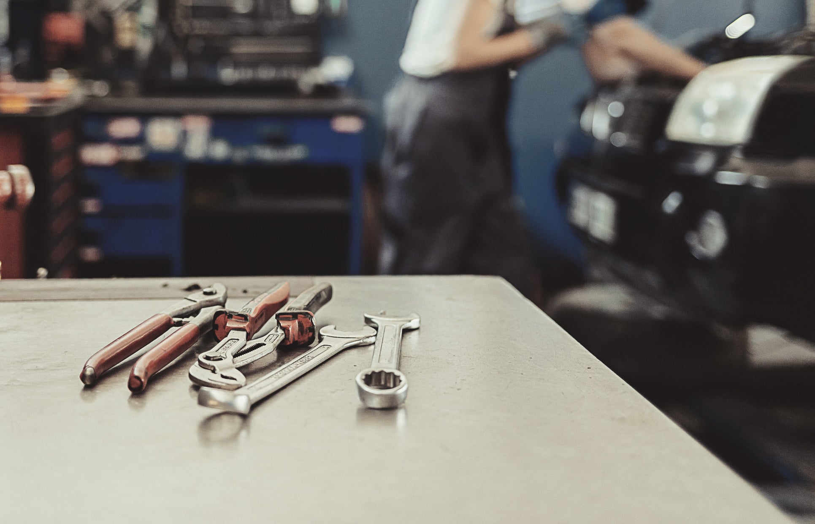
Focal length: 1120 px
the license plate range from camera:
3.58 metres
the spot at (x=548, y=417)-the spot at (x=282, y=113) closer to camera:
the spot at (x=548, y=417)
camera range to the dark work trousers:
3.62 metres
